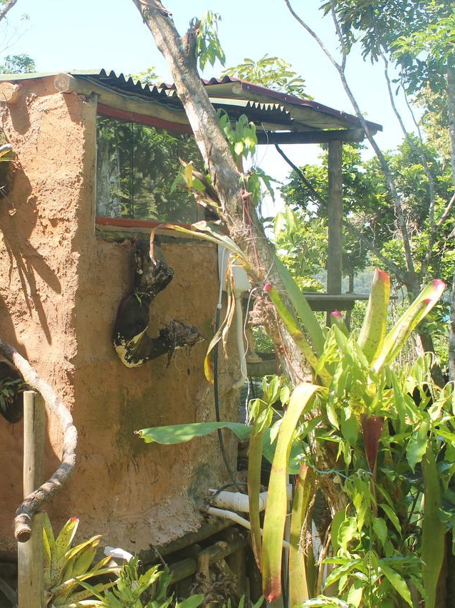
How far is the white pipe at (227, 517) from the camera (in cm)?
561.7
